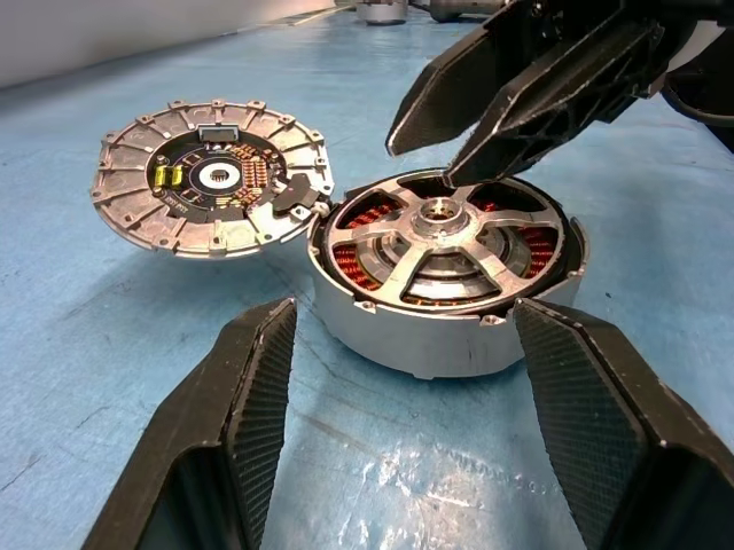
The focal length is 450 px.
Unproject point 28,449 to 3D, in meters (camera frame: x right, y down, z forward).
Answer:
(-0.100, 0.051, 0.131)

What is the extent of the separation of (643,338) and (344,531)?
0.390 ft

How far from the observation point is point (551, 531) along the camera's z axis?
10.6cm

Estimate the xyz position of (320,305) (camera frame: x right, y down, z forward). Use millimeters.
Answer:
(-16, 9, 155)

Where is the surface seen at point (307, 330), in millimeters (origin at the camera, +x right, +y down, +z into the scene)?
(-22, 19, 167)

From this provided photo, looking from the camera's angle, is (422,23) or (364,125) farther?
(422,23)

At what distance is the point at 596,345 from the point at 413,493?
2.64 inches

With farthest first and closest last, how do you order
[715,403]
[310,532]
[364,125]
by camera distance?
[364,125], [715,403], [310,532]

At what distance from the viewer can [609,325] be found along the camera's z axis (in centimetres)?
7.9

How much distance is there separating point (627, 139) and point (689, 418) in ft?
0.99

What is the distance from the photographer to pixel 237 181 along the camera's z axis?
0.609 ft

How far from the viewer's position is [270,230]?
16.5 centimetres

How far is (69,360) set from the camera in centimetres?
15.9

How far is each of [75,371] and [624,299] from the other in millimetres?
203

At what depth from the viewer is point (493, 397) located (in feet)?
0.46

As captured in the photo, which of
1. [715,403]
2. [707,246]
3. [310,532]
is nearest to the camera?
[310,532]

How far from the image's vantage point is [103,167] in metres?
0.17

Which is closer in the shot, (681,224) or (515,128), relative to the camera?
(515,128)

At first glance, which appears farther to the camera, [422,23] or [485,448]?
[422,23]

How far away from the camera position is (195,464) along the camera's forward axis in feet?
0.20

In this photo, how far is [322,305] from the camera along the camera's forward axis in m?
0.15

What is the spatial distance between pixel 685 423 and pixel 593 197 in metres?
0.21

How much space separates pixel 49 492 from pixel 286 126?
160 mm
